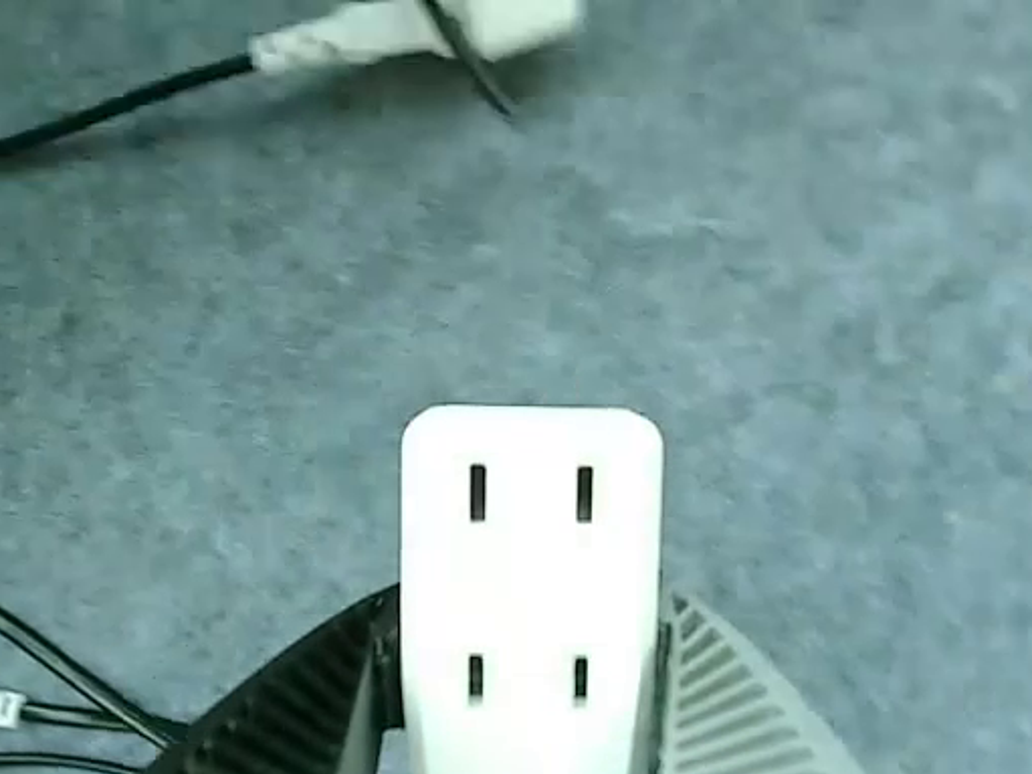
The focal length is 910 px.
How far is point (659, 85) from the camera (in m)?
0.191
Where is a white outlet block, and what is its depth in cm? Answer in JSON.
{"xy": [532, 605], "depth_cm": 11.6}
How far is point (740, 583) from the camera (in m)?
0.218
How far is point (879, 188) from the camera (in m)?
0.191
